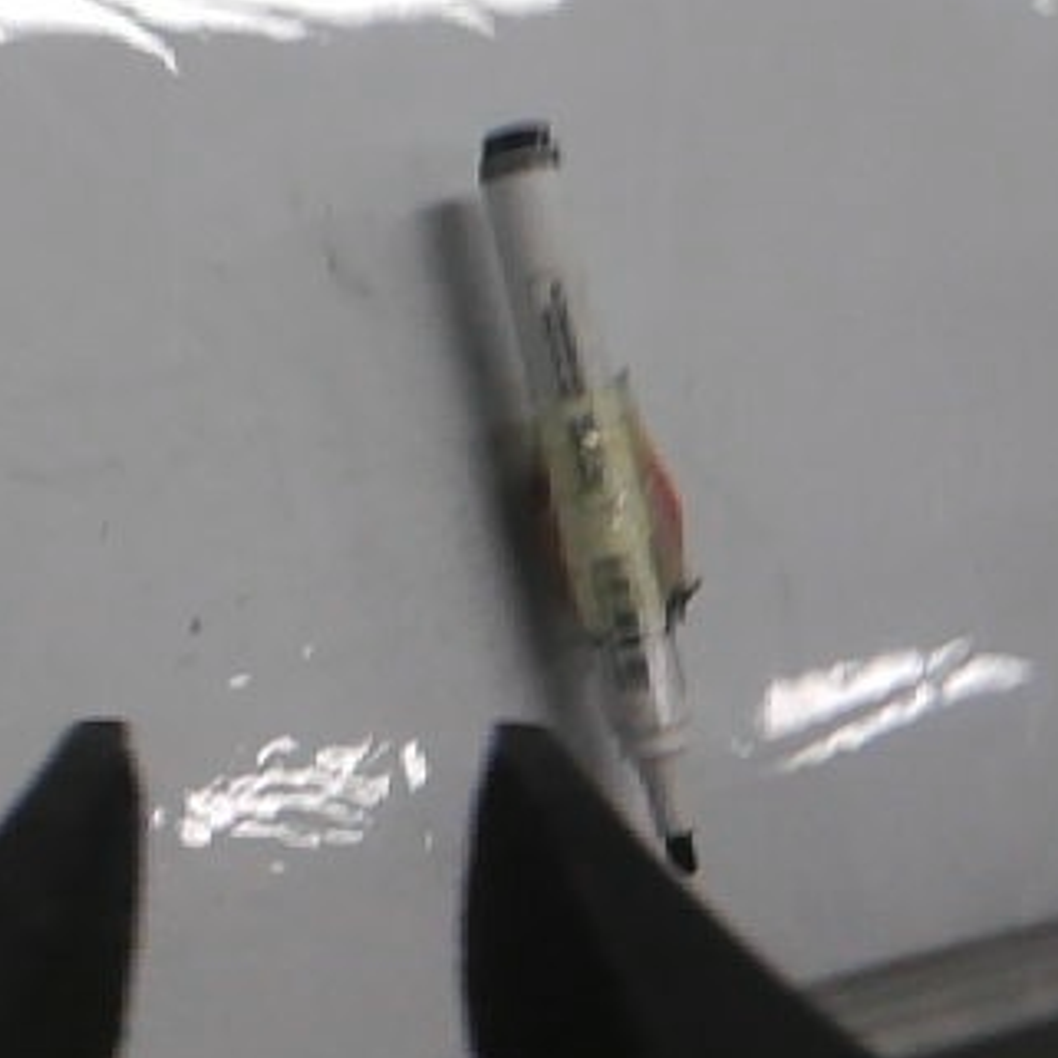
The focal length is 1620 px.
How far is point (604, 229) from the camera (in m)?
0.31
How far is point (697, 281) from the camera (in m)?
0.31
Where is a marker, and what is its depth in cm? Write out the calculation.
Location: (614, 499)
Opposite edges: (508, 130), (680, 753)
Size in the image = sqrt((680 - 508)**2 + (753 - 130)**2) = 646 px
Real size ~ 11.2 cm
Depth = focal length * real size / size in the image = 1620 * 11.2 / 646 = 28.1 cm
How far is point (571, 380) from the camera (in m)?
0.28
